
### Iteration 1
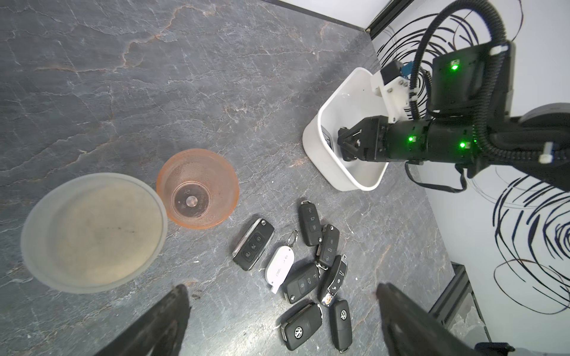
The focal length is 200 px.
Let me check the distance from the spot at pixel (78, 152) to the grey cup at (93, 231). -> 156 mm
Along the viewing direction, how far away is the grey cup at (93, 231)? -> 115 mm
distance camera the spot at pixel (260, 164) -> 319 mm

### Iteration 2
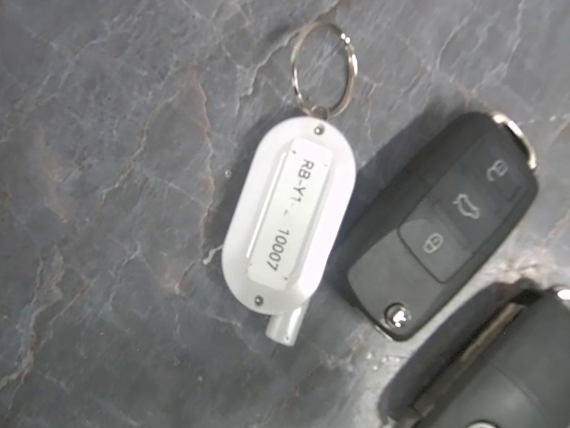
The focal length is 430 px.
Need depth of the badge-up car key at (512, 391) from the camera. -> 121 mm
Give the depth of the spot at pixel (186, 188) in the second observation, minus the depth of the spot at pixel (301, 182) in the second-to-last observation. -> -219 mm
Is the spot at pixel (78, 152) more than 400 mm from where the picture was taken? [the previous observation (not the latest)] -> No
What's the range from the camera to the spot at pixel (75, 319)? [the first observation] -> 185 mm
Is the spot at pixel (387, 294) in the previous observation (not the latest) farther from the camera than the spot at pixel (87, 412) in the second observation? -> No
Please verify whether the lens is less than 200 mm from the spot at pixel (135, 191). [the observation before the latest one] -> Yes
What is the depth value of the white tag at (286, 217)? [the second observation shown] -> 122 mm
